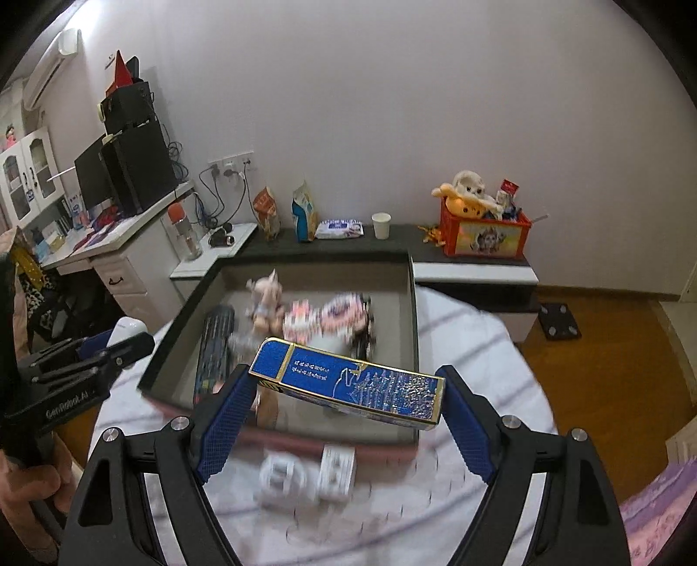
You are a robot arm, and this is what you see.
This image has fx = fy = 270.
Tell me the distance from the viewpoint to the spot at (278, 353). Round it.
4 in
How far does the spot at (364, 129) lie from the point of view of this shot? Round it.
35 in
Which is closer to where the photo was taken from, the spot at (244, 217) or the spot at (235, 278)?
the spot at (235, 278)
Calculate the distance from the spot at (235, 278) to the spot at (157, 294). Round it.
32 in
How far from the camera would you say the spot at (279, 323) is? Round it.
12 in
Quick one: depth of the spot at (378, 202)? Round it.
43 in
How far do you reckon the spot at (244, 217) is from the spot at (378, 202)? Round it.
25 in
